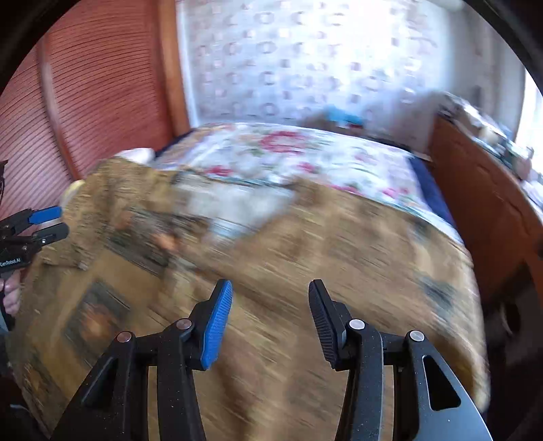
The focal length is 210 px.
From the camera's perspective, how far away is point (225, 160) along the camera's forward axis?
89.8 cm

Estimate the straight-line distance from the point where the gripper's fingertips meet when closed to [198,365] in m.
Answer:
0.075

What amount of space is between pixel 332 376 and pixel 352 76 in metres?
1.852

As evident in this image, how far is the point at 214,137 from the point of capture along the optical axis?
107.8cm

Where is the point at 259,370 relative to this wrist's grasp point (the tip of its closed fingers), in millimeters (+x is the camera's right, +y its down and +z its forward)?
(-11, 75, 13)

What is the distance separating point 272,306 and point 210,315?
0.356 feet

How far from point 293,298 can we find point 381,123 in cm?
182.3

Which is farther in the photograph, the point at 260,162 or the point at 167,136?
the point at 167,136

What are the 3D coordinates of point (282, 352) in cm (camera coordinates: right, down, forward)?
(0.9, 9.9, 15.2)

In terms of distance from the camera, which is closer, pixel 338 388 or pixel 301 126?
pixel 338 388

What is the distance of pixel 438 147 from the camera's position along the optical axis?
3.876 ft

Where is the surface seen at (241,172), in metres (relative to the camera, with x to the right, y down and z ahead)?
(-0.121, -0.230, 0.822)

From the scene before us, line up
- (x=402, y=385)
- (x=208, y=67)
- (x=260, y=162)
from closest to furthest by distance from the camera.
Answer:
(x=402, y=385) < (x=260, y=162) < (x=208, y=67)

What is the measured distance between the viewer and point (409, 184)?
30.60 inches

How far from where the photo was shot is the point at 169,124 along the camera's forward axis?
43.01 inches

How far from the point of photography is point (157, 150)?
1.015 m

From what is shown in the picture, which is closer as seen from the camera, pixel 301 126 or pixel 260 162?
pixel 260 162

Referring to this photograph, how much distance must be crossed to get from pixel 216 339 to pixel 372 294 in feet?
0.502

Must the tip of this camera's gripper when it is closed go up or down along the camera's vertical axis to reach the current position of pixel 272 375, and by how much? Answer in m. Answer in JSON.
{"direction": "down", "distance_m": 0.078}

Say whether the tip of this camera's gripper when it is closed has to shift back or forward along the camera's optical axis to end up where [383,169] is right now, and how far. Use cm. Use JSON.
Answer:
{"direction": "forward", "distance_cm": 72.3}

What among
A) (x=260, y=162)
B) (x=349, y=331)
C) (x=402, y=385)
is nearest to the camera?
(x=402, y=385)

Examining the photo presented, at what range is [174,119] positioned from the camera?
1138 millimetres

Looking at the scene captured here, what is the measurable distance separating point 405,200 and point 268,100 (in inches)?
56.26

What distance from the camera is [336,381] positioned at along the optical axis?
0.428ft

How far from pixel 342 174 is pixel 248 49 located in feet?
4.833

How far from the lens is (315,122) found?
1.605 meters

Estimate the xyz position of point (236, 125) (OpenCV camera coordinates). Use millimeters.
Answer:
(-225, -665, 1207)
